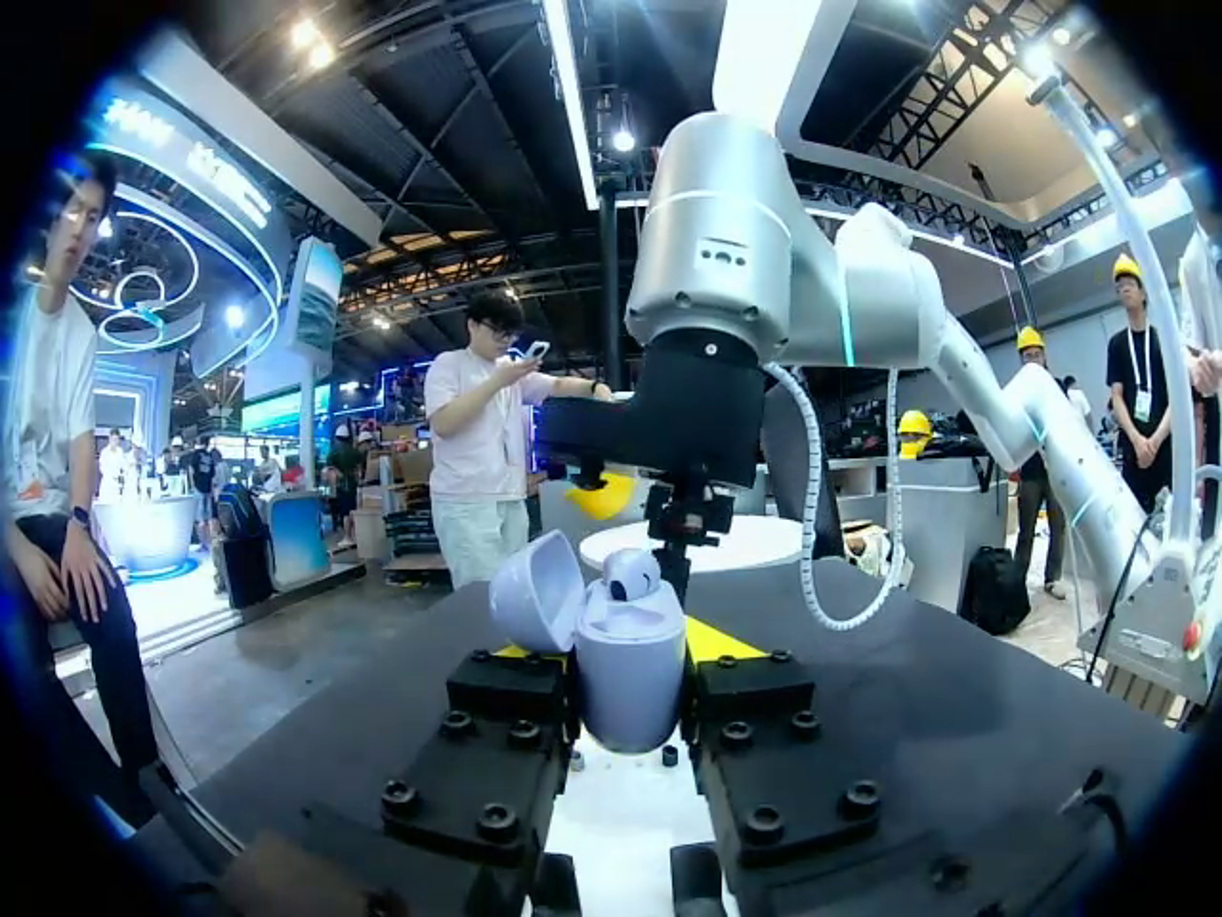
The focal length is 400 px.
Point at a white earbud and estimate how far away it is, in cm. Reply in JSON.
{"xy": [631, 568], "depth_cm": 9.8}
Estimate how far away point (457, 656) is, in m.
0.372
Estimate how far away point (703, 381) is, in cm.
18.6
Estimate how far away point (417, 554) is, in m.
3.031
